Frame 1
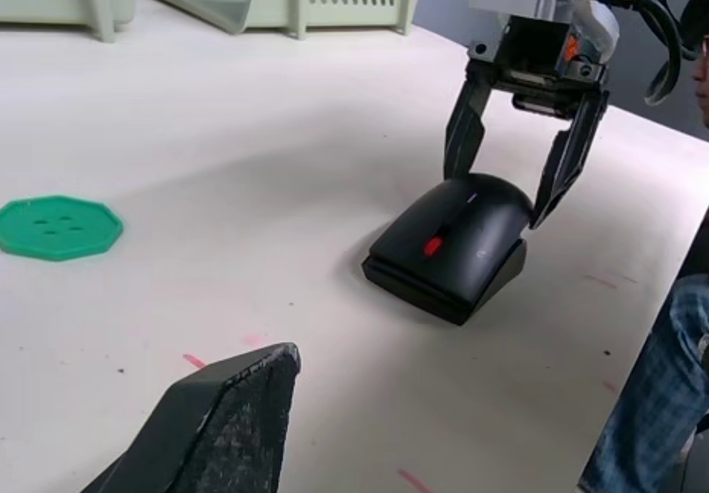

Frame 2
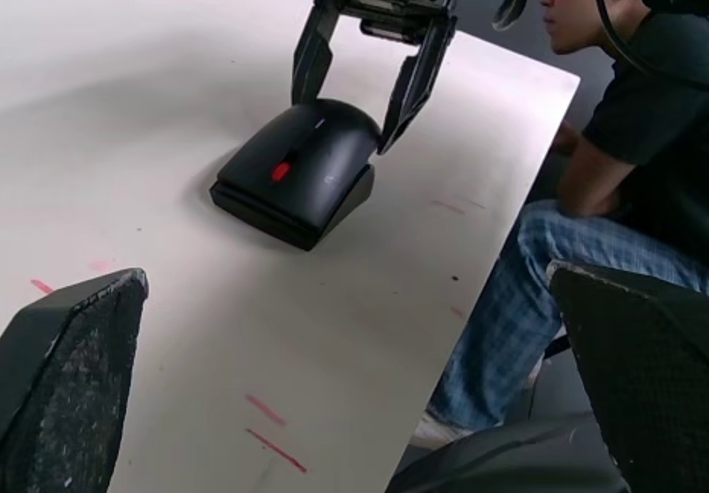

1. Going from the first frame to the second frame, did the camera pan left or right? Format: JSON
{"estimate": "right"}
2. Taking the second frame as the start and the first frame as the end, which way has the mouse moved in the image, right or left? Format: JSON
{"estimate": "right"}
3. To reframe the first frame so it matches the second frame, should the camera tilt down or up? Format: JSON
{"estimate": "down"}
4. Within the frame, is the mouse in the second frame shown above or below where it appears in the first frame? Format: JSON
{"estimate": "above"}
